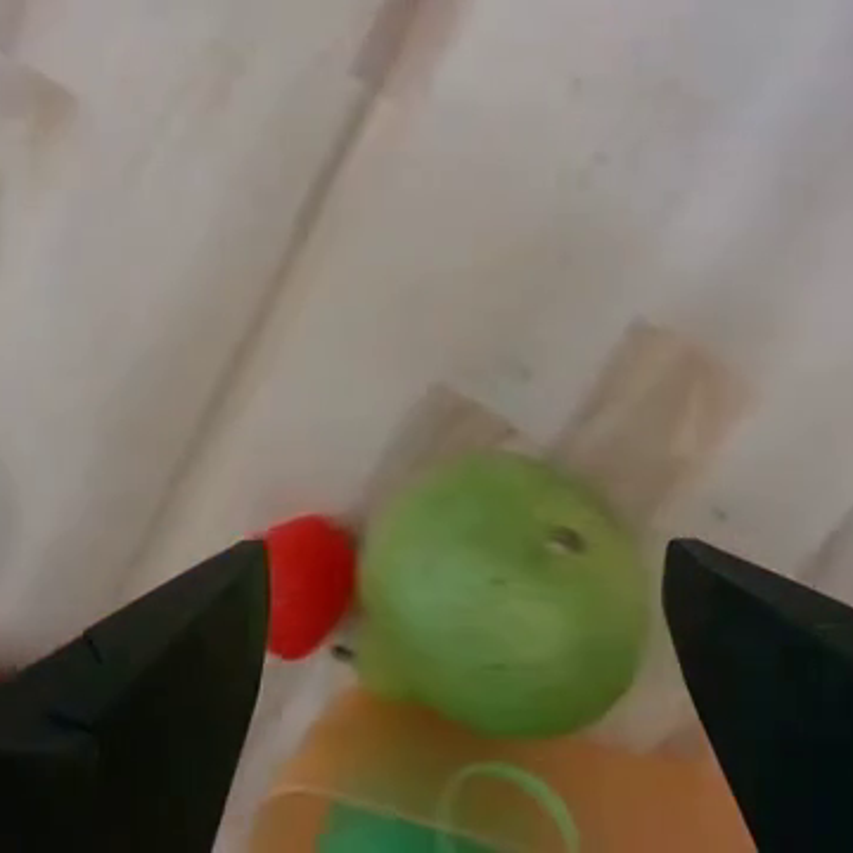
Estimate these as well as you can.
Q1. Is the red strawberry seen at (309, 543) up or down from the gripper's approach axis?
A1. down

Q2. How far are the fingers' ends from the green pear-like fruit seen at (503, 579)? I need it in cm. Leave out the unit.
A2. 7.5

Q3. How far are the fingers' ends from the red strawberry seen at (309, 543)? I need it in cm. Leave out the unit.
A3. 14.1

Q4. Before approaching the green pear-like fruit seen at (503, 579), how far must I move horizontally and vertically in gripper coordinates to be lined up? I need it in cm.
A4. 1.4 to the right, 3.9 down

